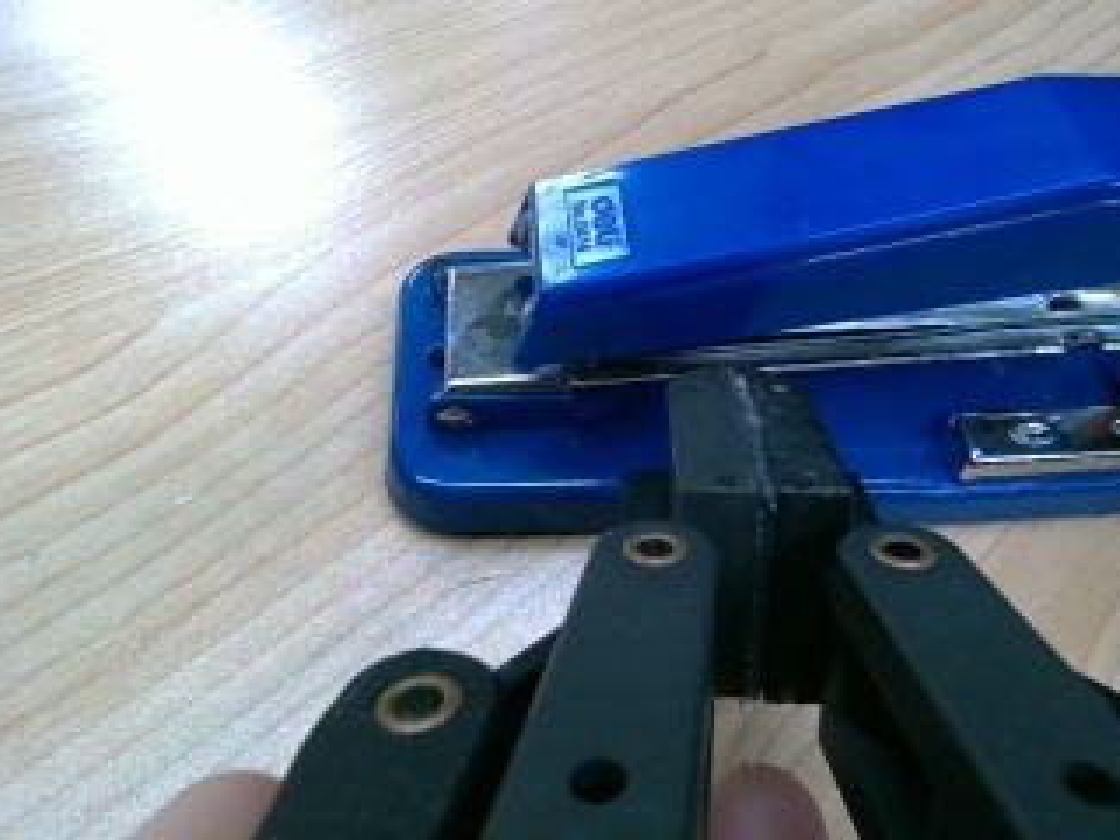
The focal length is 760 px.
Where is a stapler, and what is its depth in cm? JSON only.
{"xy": [929, 253], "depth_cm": 9.3}
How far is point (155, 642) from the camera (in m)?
0.101
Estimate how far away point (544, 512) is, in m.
0.111
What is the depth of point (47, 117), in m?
0.153
